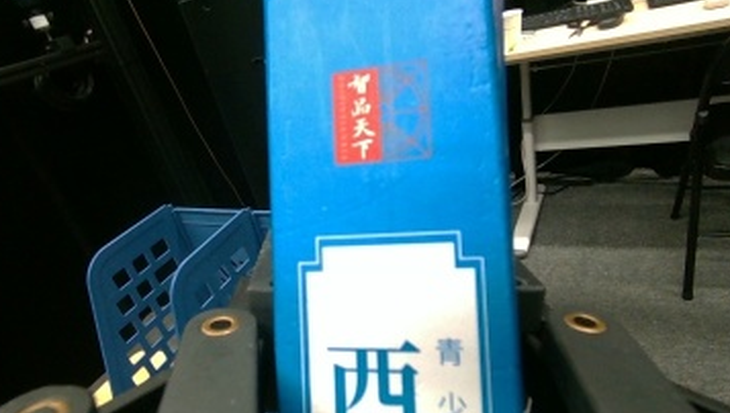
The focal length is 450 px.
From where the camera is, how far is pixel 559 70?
1.694 meters

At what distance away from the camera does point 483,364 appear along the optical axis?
65 millimetres

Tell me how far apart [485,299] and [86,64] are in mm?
1611

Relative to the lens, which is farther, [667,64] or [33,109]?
[667,64]

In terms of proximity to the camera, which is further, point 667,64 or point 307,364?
point 667,64

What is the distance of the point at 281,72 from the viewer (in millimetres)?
72

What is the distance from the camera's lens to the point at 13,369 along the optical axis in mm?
1157

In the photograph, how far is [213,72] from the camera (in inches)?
58.77

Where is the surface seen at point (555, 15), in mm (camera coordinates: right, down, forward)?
(609, -615, 1477)

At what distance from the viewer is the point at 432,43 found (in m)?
0.068

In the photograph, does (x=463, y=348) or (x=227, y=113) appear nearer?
(x=463, y=348)

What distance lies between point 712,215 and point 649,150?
0.377 m

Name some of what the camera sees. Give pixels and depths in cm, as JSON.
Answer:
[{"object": "chair", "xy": [720, 156], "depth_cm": 119.4}, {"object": "rack", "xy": [158, 287], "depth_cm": 32.4}]

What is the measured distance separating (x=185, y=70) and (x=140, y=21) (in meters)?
0.192

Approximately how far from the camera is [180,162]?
5.002ft

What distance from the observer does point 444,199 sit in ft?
0.222

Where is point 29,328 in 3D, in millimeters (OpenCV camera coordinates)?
(-959, 348, 1196)

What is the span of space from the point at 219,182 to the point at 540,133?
126.9 cm
